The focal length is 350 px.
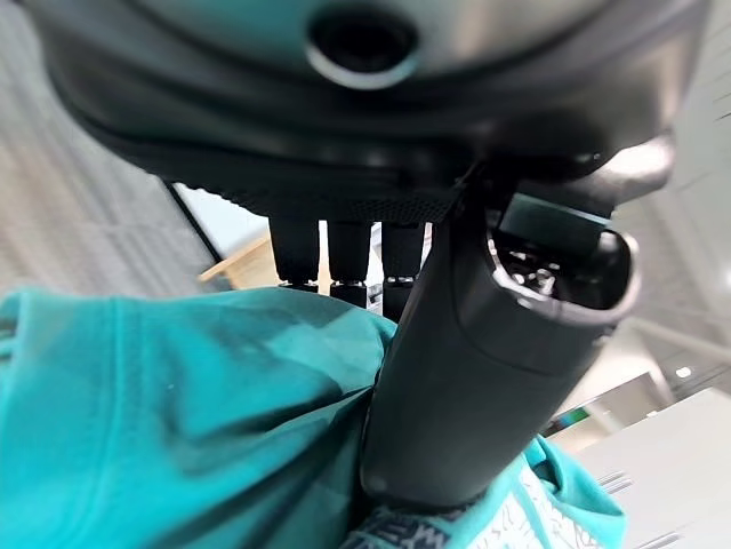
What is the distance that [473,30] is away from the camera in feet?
0.127

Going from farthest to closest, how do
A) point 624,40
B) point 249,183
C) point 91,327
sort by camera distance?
point 91,327 → point 249,183 → point 624,40

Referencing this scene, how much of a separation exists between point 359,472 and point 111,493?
53 millimetres

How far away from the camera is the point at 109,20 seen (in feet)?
0.119

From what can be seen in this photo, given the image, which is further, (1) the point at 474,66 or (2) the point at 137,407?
(2) the point at 137,407

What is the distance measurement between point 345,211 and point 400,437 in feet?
0.179

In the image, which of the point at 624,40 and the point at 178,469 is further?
the point at 178,469

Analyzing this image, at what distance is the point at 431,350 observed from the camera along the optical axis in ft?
0.205

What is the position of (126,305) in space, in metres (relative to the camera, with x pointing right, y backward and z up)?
(-0.067, -0.091, -0.005)

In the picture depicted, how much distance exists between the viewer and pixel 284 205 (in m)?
0.083

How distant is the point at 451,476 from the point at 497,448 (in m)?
0.013

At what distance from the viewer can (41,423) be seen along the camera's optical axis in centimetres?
7.4

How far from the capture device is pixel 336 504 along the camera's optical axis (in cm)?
8.3

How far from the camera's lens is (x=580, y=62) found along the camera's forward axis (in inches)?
1.65

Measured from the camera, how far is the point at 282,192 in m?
0.072

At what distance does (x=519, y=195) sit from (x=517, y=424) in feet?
0.135

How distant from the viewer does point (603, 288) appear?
0.201 feet

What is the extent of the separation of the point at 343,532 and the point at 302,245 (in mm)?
91

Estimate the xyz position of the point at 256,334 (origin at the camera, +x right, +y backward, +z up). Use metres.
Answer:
(-0.032, -0.089, -0.012)

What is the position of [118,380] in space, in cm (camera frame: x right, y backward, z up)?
(-6.3, -8.2, -2.2)

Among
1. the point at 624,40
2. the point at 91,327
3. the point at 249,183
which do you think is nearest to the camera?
the point at 624,40

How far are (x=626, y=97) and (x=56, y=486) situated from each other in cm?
12.3

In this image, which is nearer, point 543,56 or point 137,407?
point 543,56
